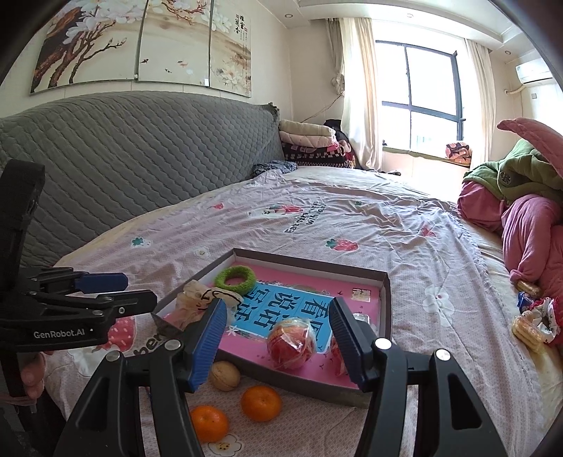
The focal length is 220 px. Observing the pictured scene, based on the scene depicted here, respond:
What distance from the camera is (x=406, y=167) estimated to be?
7.607 ft

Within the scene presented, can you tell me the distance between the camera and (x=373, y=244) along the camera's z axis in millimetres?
489

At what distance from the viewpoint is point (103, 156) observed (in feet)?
1.779

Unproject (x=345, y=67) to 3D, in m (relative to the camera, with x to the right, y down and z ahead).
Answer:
(0.813, -2.206, 1.889)

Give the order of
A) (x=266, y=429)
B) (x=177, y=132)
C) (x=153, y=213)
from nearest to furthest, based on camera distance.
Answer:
(x=266, y=429)
(x=153, y=213)
(x=177, y=132)

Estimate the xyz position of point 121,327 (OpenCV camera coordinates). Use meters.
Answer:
(-0.242, 0.125, 0.248)

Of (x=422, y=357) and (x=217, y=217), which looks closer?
(x=422, y=357)

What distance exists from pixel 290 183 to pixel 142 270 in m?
0.793

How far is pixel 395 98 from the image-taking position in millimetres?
2404

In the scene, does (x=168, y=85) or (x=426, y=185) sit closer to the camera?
(x=168, y=85)

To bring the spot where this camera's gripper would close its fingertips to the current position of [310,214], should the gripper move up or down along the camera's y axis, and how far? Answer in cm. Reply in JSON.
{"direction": "up", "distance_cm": 13.1}

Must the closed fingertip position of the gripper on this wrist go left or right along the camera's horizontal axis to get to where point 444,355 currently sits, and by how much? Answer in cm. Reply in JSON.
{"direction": "right", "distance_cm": 6.4}

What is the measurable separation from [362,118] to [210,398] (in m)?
2.832

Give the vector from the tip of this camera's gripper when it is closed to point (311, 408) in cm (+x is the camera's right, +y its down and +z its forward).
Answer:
(3.1, 12.4, 3.8)

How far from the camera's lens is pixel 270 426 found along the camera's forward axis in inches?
6.02

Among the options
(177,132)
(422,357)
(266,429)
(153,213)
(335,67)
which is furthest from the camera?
(335,67)

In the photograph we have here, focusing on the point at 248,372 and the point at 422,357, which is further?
the point at 248,372

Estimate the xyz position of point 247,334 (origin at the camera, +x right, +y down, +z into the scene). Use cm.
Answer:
(-4.2, 11.5, 26.3)

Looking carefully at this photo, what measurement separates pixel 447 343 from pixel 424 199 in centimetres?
78.1

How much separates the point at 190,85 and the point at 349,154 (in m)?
1.772

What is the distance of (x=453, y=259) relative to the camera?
38.9 centimetres

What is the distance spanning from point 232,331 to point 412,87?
152.02 inches

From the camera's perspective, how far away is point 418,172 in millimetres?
2267

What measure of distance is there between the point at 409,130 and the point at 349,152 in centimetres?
146.9

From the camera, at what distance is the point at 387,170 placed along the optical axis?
2.438m

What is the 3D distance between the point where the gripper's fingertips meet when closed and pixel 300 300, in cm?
20.5

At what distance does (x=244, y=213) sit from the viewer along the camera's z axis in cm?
65.7
